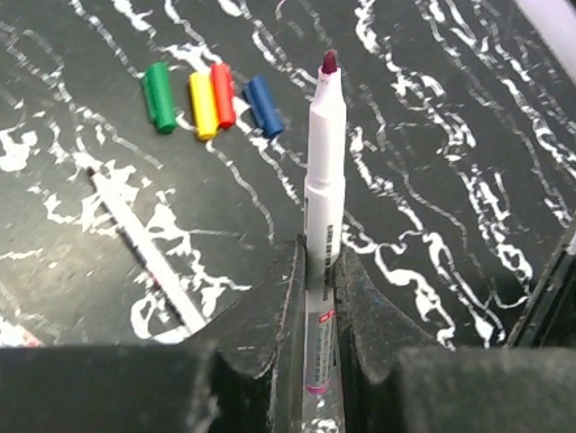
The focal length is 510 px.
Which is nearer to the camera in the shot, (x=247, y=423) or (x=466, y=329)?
(x=247, y=423)

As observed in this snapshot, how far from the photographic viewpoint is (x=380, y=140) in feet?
1.304

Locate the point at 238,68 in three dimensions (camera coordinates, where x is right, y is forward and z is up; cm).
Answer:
(-3.4, 35.6, 10.3)

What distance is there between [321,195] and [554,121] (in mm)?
497

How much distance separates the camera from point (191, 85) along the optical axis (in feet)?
1.078

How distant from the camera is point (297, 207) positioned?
34.6cm

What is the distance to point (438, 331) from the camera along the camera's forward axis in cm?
37.1

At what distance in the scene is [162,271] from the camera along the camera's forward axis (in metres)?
0.286

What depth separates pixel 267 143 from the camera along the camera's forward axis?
0.349 metres

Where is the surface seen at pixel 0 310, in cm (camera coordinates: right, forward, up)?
(-13.6, 25.4, -4.4)

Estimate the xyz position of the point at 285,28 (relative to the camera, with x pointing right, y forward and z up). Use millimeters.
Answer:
(-2, 386, 143)

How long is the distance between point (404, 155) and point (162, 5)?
209 mm

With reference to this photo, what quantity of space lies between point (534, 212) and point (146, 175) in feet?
1.151

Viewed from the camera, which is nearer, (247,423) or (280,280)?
(247,423)

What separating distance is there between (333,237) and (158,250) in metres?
0.185

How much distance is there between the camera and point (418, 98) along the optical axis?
0.433 m

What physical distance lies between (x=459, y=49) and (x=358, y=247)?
249 millimetres

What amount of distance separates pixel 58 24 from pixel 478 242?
34.1 centimetres

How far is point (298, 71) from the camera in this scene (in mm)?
379

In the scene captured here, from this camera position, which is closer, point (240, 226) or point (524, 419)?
point (524, 419)

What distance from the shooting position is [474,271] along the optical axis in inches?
15.95

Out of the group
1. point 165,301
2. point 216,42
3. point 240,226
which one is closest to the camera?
point 165,301

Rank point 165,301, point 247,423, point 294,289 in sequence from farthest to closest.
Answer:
point 165,301 > point 294,289 > point 247,423
